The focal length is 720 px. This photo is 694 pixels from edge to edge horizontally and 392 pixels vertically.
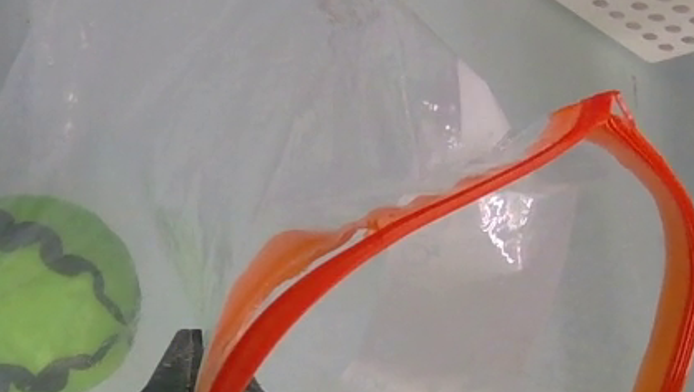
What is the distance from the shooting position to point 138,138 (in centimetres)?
35.3

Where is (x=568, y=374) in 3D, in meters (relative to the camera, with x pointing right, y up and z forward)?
(0.136, -0.113, 0.469)

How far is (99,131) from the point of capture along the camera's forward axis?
1.114 feet

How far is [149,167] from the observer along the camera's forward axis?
0.356 m

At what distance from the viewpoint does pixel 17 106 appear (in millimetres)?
314

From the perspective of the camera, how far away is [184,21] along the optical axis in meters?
0.372

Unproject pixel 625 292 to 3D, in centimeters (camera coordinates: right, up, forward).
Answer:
(17.8, -6.4, 50.2)

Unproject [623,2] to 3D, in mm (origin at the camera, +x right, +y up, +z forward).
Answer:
(157, 112, 464)

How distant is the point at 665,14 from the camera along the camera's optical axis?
46.6 centimetres

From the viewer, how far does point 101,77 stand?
34.1 centimetres

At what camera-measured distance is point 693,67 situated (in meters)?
0.560

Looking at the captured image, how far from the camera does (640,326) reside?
506mm
